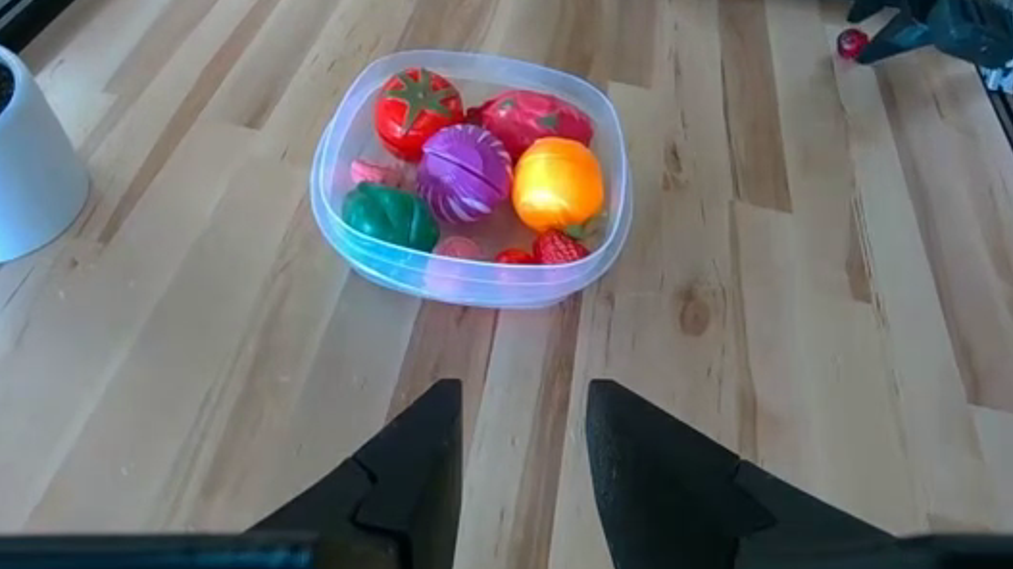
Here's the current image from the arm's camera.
how wide the produce is, in centimeters? Roughly is fine.
=> 5 cm
